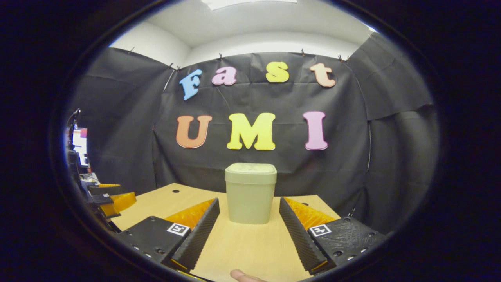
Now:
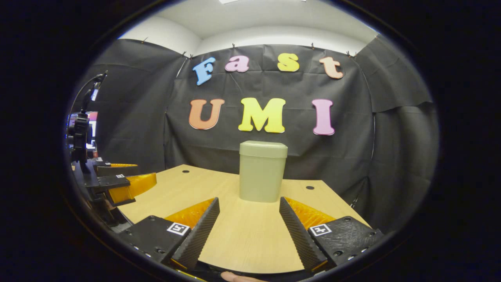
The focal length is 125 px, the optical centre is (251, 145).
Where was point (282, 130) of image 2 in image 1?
[272, 147]
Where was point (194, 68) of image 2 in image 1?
[180, 81]
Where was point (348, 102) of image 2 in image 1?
[342, 111]
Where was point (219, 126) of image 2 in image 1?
[207, 145]
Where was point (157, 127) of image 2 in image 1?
[146, 145]
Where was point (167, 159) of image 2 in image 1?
[158, 178]
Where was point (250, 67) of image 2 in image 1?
[237, 79]
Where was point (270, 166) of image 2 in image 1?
[258, 192]
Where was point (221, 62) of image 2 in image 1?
[208, 74]
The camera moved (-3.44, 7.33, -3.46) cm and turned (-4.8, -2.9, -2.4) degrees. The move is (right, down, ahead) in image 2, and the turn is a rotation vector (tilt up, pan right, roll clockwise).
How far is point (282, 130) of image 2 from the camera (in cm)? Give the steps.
In image 1: (272, 147)
Lens distortion: small
Without the rotation = (272, 147) rotated by (4.8, 2.9, 2.4) degrees = (279, 138)
Shift in y = 138 − 130 = 8 px, too small to triangulate
Estimated depth ≈ 90.5 cm
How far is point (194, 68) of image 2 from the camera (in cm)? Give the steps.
In image 1: (180, 81)
Lens distortion: too large to triangulate
Estimated depth ≈ 98.7 cm
